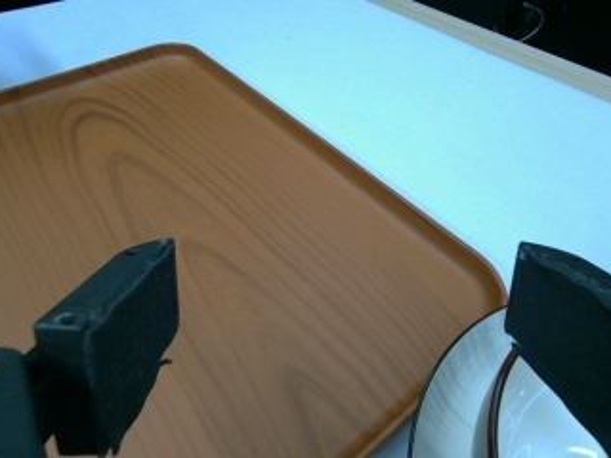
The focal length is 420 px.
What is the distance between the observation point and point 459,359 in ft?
0.558

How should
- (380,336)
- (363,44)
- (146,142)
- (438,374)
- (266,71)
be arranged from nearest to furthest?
(438,374), (380,336), (146,142), (266,71), (363,44)

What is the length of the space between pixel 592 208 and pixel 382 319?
0.550 ft

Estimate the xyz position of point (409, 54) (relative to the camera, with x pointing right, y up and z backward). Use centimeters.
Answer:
(10.1, 17.0, -40.4)

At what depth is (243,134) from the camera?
0.313 metres

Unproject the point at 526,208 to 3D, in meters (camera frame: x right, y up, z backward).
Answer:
(0.141, 0.013, -0.265)

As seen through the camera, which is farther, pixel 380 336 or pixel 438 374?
pixel 380 336

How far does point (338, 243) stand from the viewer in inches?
9.52

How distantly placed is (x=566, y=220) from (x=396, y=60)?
0.221m

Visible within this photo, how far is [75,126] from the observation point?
0.322 metres

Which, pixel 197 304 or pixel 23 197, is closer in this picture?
pixel 197 304

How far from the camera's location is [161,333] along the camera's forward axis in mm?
85

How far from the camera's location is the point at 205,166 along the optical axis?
28.9 centimetres

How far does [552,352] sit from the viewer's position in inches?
3.24

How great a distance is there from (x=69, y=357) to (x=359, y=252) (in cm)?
18.9

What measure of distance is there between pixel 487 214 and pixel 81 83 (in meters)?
0.352

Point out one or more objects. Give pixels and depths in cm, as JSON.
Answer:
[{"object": "saucer", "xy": [459, 405], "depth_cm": 16.0}]

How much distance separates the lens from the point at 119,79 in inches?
14.59
